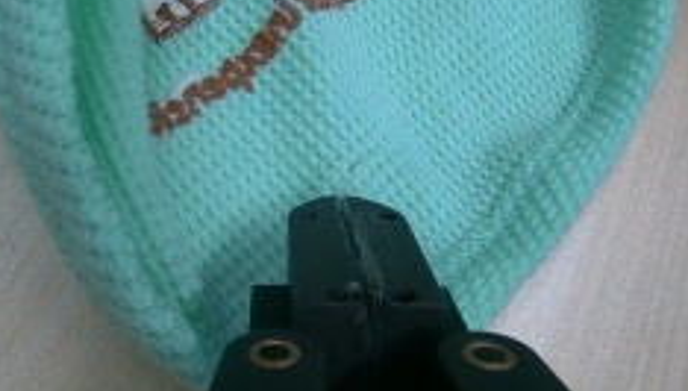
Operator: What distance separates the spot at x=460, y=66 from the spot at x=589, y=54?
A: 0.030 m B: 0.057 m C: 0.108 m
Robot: A
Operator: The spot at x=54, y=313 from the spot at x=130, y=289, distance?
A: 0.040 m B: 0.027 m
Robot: B
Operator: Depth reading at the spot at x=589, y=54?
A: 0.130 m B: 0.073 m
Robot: A
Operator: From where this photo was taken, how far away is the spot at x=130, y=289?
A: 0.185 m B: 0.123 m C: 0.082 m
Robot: C
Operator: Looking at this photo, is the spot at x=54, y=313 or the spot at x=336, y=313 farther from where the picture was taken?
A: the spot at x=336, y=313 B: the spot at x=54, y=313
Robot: B
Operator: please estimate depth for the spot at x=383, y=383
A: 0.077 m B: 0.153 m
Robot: A
